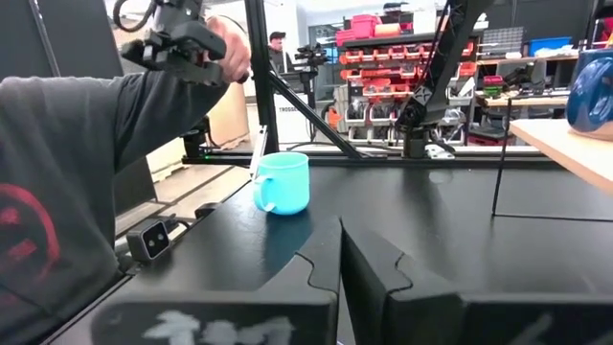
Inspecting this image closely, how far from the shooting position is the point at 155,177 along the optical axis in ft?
10.930

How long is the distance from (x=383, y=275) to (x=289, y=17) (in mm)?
4353

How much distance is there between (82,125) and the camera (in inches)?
17.80

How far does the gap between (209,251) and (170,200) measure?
8.927 feet

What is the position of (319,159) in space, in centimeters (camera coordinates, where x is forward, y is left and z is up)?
(78.4, -2.9, 3.9)

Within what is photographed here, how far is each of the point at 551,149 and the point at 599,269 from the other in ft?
0.539

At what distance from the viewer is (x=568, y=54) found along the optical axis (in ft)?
11.494

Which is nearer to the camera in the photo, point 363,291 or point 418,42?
point 363,291

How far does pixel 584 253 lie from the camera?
0.375 meters

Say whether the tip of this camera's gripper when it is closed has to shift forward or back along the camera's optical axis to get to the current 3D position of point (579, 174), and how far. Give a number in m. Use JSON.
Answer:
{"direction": "forward", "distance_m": 0.148}

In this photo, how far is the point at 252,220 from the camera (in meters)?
0.529

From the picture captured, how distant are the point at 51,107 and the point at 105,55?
244.3cm

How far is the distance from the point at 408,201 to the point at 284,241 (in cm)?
23.6

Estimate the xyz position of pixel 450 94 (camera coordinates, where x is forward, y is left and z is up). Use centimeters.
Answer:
(221.4, -102.6, 58.0)

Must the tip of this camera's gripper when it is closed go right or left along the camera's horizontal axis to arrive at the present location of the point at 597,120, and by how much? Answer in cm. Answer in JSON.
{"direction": "right", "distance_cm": 26.4}

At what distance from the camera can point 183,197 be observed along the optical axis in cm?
296.2

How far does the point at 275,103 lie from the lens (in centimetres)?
82.5

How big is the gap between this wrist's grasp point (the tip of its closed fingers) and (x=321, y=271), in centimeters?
4.4

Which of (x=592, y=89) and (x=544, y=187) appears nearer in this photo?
(x=592, y=89)

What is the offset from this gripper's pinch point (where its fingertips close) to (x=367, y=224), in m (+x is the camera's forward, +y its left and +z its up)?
(0.377, -0.083, -0.059)

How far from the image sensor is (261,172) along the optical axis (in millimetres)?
511

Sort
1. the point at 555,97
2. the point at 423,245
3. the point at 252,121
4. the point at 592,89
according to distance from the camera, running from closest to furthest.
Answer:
the point at 592,89 → the point at 423,245 → the point at 555,97 → the point at 252,121

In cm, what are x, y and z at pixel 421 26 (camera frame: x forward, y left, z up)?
(235.7, -87.4, 113.9)

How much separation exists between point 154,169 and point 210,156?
278.2 cm

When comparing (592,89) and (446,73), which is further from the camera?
(446,73)

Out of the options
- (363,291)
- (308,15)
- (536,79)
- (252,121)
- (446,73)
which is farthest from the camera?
(252,121)

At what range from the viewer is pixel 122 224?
8.230 feet
